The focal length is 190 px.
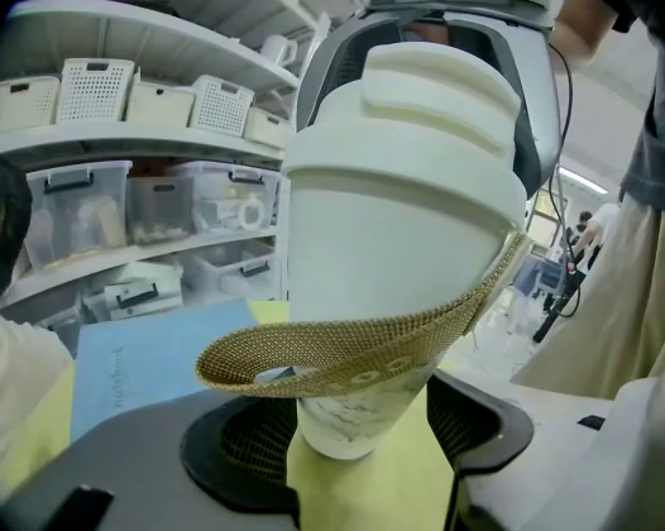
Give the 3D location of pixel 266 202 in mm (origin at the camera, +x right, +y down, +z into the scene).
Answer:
(-342, -321, 960)

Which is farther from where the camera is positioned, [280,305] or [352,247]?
[280,305]

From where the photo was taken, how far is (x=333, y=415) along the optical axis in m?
0.084

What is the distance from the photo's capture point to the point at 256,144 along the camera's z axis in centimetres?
83.3

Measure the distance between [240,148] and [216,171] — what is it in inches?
7.43

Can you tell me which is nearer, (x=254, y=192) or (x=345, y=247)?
(x=345, y=247)

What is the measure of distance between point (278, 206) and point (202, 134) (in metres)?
0.545

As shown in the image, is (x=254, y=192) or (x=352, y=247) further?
(x=254, y=192)

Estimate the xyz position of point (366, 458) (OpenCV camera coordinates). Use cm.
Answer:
(2.1, 14.9, 10.6)

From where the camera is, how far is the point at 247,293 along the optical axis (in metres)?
1.114

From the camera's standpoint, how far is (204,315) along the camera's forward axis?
0.215 metres

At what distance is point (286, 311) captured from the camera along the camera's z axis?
0.287 metres

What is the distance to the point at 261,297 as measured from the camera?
121.5cm

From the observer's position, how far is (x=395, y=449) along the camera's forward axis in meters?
0.111

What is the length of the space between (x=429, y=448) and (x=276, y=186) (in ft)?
3.560

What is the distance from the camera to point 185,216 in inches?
26.35

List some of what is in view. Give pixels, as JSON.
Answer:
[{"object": "woven strap", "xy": [354, 357]}]

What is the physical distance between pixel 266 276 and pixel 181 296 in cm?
43.8
